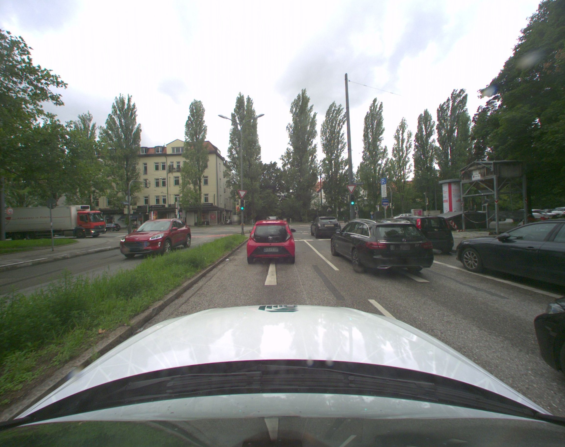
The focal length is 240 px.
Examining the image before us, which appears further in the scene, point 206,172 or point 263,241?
point 206,172

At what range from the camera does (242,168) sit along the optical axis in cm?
5079

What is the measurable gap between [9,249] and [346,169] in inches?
2206

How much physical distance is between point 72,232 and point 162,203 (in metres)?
34.2

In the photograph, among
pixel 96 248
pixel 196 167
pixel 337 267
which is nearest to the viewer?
pixel 337 267

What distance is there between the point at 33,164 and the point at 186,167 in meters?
37.5

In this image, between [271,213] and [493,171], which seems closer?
[493,171]

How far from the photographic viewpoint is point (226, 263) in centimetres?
782

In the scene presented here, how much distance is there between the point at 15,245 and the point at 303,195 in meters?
43.4

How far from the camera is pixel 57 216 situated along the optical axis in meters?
25.2

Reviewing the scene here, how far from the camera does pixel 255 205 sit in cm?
5234

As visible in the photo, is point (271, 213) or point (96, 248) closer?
point (96, 248)

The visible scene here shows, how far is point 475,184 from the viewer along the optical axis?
51.1 ft

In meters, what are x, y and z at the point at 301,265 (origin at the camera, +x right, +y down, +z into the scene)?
(0.58, 1.31, 7.69)

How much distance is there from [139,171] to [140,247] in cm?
5843

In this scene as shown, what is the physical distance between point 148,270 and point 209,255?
2.45 m

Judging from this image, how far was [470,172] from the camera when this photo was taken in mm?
15509

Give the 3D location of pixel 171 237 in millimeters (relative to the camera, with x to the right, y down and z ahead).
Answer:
(-5273, 666, 11143)

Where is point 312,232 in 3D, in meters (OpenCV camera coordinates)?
(2.36, 0.73, 19.12)

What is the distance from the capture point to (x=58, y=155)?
1103cm

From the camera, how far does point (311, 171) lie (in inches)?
1880

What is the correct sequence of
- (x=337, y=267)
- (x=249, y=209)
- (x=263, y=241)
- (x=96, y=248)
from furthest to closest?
(x=249, y=209) → (x=96, y=248) → (x=263, y=241) → (x=337, y=267)

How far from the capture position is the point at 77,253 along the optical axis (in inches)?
472
